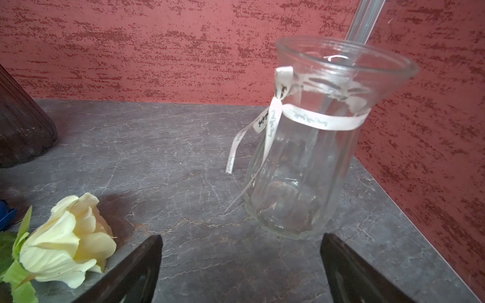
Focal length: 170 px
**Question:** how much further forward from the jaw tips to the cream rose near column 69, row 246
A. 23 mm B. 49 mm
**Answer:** A

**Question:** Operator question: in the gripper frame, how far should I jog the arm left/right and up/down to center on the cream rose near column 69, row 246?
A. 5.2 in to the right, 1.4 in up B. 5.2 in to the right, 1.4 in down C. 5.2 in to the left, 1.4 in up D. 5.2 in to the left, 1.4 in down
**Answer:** D

